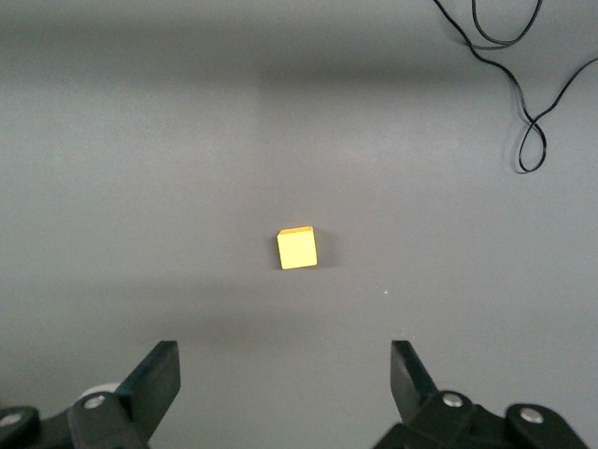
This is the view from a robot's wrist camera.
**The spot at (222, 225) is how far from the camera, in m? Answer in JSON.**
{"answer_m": 0.564}

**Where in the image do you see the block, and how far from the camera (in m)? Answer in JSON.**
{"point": [297, 249], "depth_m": 0.515}

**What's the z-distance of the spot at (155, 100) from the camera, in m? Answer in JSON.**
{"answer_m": 0.543}

